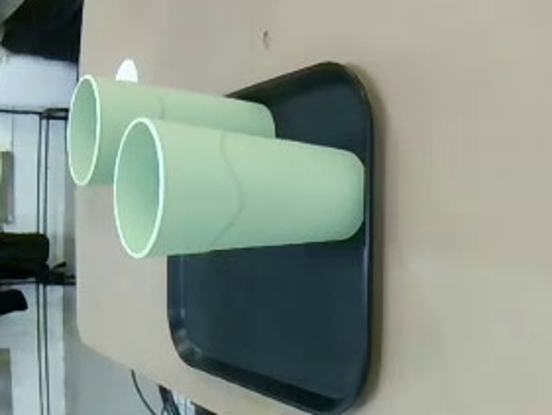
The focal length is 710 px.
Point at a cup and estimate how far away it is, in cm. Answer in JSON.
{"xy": [197, 189], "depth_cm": 40.7}
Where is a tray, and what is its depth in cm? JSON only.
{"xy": [272, 321], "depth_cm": 61.2}
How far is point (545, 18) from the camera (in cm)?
36.0
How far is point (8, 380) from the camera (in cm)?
413.5
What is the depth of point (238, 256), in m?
0.655
